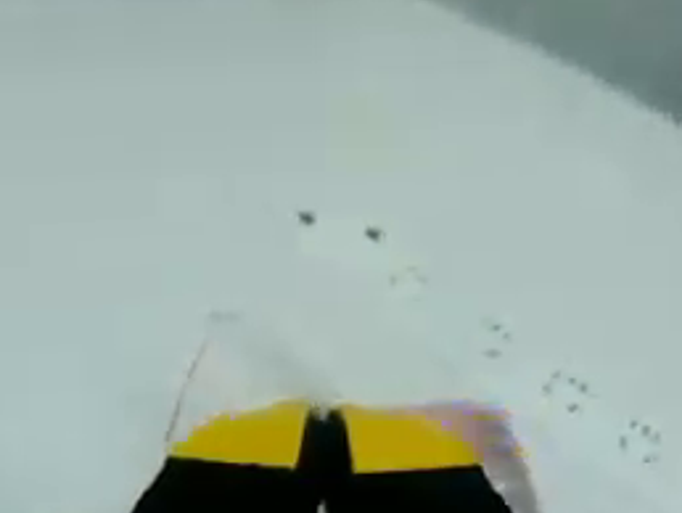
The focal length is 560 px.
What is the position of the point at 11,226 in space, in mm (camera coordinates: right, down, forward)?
(-143, -8, 214)

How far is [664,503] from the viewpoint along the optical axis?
0.621ft

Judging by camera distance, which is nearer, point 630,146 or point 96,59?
point 96,59

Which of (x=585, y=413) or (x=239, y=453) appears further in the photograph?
(x=585, y=413)

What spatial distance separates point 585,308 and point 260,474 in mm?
245

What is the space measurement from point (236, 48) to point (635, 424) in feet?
1.313

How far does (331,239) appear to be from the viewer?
0.275m

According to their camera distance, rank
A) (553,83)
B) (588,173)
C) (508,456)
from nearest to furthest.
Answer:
(508,456), (588,173), (553,83)

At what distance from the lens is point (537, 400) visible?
224 millimetres

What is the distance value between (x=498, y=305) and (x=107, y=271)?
181mm

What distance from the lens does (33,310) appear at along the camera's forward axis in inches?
7.36

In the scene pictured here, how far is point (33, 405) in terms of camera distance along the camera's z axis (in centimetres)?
15.9

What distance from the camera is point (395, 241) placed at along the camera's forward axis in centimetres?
28.7

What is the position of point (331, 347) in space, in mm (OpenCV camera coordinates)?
(-3, 36, 221)

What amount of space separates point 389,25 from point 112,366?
22.05 inches

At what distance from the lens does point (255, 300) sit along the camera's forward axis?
0.229 m

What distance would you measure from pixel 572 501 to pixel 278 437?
5.76 inches

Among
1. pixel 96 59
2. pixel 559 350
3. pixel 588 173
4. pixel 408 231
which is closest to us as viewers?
pixel 559 350

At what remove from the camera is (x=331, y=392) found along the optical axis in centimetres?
20.2

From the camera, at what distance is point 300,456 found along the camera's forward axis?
9.1 cm

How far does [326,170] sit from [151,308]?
0.494 feet

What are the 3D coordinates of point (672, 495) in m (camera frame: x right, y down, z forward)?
(0.140, 0.109, 0.193)

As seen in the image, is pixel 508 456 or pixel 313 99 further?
pixel 313 99
